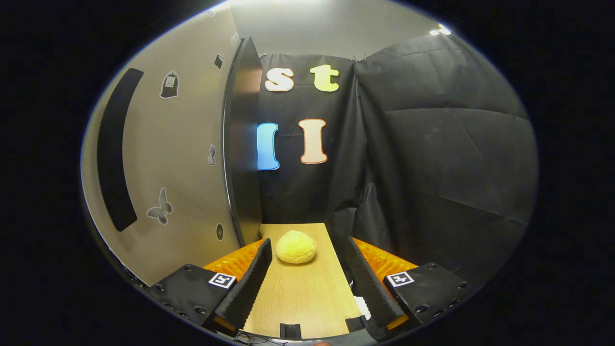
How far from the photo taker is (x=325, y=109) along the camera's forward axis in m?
0.886

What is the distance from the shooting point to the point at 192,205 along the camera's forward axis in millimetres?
209

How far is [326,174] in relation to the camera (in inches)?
37.70

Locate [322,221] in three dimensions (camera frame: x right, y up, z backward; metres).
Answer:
(0.099, -0.354, -1.006)

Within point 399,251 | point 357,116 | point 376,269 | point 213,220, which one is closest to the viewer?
point 376,269

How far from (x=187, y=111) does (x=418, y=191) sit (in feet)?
2.507

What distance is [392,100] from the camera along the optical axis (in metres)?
0.591

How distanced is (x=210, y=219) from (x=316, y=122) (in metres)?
0.832

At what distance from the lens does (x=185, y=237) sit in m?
0.172

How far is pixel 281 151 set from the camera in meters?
0.882

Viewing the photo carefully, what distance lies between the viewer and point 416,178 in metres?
0.519

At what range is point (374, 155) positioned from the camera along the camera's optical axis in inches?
32.15

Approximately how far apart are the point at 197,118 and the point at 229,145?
0.129m

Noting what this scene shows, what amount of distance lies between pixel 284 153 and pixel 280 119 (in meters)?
0.235

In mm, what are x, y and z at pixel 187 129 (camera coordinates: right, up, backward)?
(-204, 91, -186)

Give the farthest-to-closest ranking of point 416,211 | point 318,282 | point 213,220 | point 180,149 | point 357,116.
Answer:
1. point 357,116
2. point 416,211
3. point 318,282
4. point 213,220
5. point 180,149

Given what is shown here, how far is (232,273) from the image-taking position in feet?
0.249

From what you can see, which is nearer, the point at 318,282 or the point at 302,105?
the point at 318,282

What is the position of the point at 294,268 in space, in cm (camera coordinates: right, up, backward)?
(-5.2, -39.3, -47.5)

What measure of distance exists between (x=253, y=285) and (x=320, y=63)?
4.153ft

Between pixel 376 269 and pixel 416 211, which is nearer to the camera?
pixel 376 269

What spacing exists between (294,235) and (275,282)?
0.764 feet

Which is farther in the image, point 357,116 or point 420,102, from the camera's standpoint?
point 357,116
